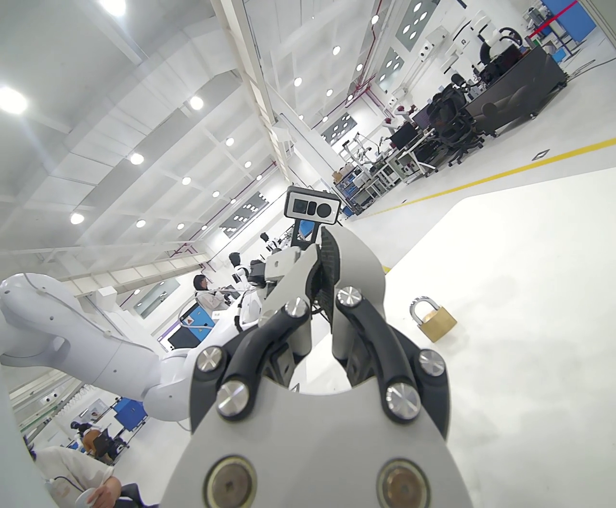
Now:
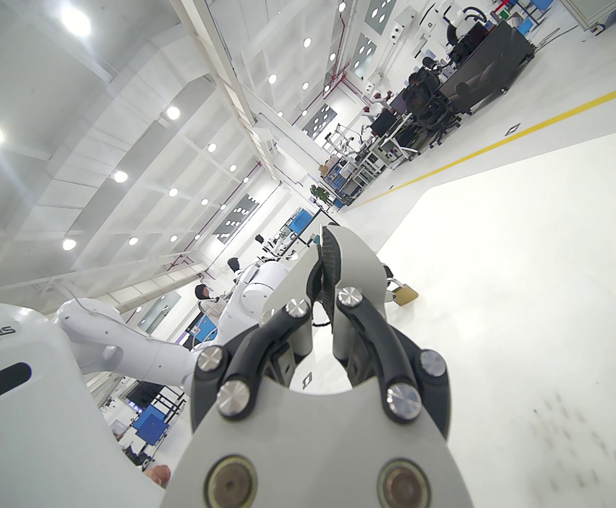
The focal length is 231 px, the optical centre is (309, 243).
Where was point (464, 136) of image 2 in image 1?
[486, 158]
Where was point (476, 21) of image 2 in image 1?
[511, 43]
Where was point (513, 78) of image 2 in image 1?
[543, 104]
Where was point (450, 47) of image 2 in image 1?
[482, 66]
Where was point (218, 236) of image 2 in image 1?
[225, 229]
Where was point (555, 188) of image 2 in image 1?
out of view
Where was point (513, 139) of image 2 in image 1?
[541, 164]
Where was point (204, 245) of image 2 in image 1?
[210, 237]
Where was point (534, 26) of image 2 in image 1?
[568, 56]
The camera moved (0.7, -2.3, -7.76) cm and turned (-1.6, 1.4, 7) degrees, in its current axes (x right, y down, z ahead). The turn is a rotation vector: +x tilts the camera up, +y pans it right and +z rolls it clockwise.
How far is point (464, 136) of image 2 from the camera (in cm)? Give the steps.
Match in image 1: (486, 158)
Lens distortion: small
With the camera's turn undone = (486, 158) rotated by (1.6, -1.4, -7) degrees = (467, 132)
Shift in y = 132 - 136 = -4 px, too small to triangulate
Depth by eye ≈ 303.4 cm
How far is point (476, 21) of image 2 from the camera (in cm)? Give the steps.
Match in image 1: (511, 43)
Lens distortion: too large to triangulate
Depth by eye ≈ 272.7 cm
